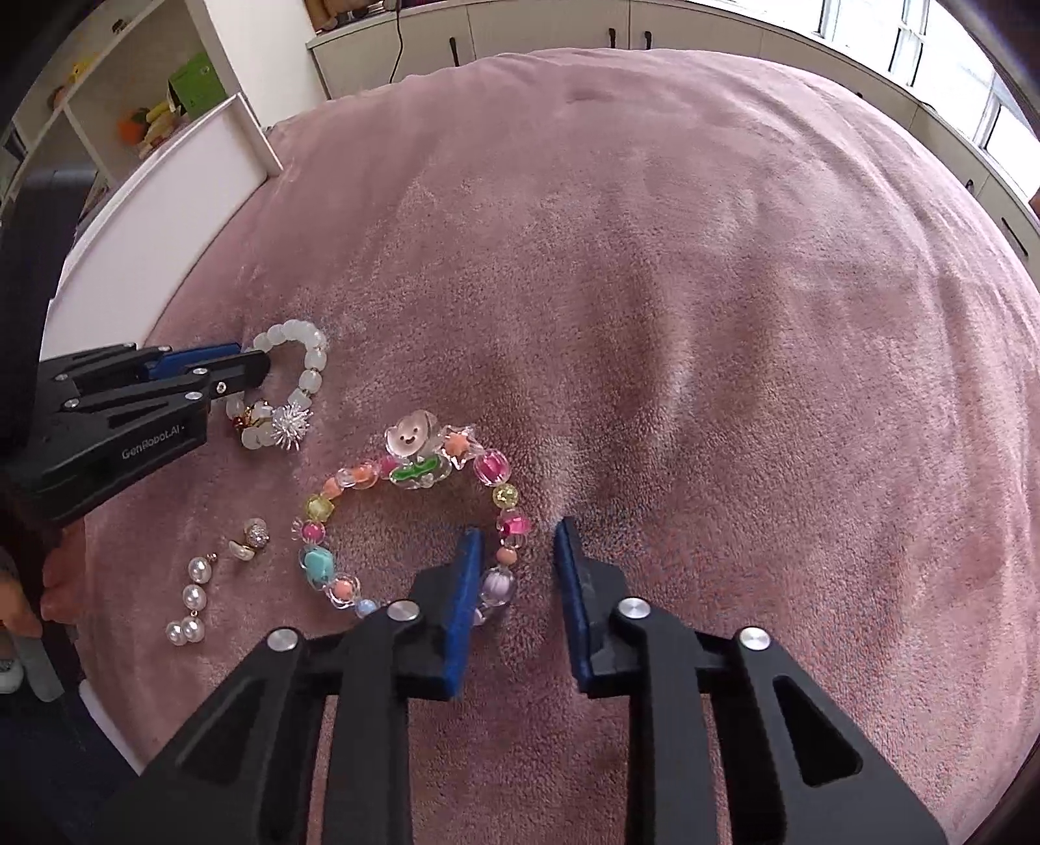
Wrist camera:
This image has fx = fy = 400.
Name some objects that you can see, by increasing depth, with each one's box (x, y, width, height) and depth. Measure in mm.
colorful beaded bracelet: [292, 410, 240, 215]; 128 mm
white beaded bracelet: [226, 319, 102, 131]; 147 mm

